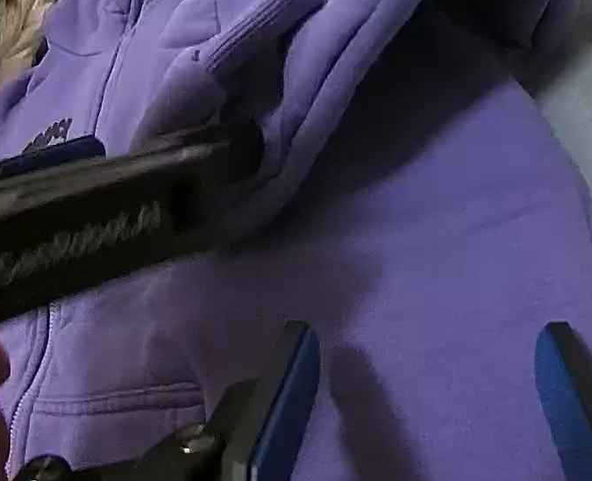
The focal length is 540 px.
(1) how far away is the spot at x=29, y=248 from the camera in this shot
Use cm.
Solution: 9.3 cm.
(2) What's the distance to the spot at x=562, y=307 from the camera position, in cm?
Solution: 12.2 cm.
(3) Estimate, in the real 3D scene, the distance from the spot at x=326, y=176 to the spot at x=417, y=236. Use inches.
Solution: 1.8 in.
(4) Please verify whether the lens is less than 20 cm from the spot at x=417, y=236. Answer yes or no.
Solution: Yes.
